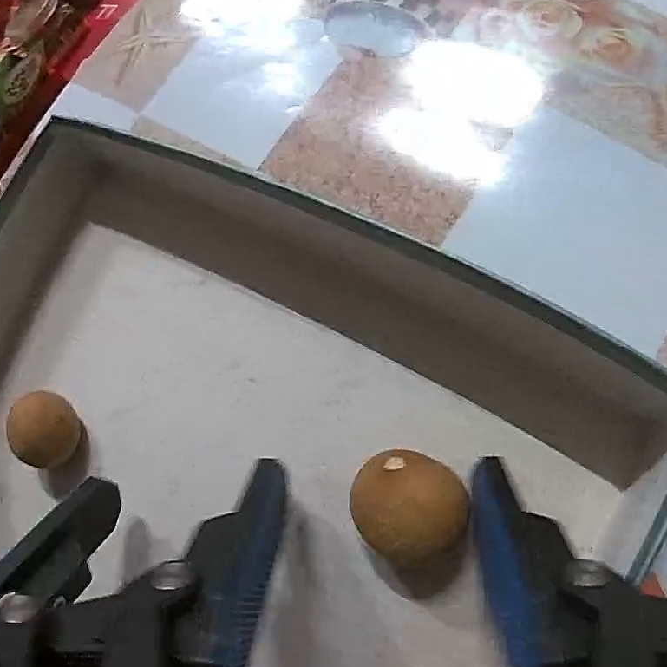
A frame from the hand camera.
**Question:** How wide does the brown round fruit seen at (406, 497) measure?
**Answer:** Roughly 0.027m.

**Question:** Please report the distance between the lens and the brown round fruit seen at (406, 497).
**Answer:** It's roughly 0.108m from the lens.

